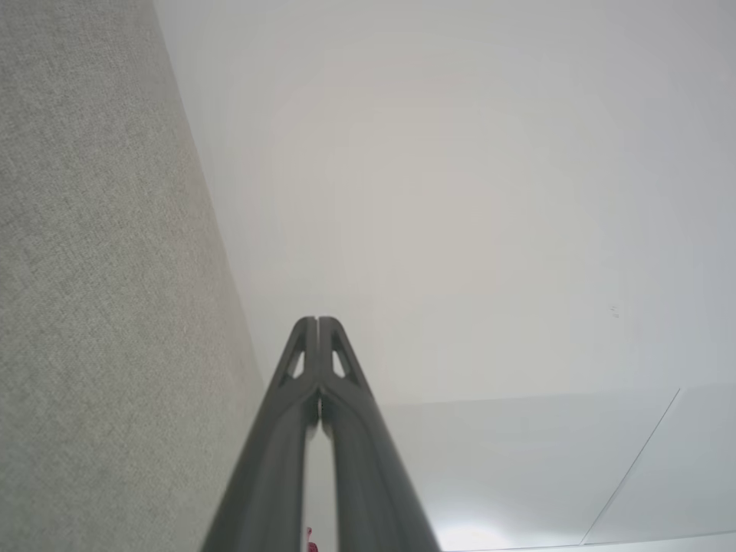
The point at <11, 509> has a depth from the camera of 13.0 centimeters.
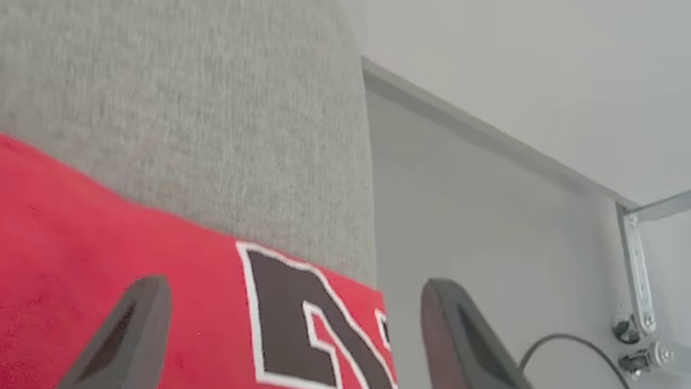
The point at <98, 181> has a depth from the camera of 19.4 centimeters.
